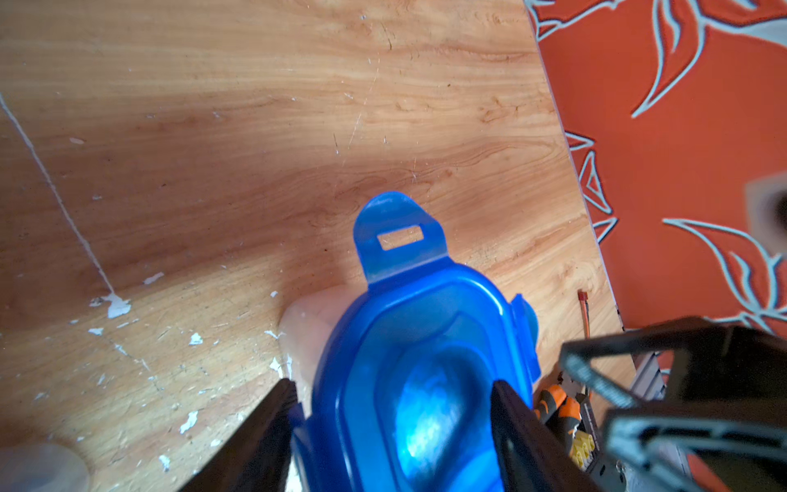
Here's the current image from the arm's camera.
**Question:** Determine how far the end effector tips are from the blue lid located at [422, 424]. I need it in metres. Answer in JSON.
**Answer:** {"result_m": 0.013}

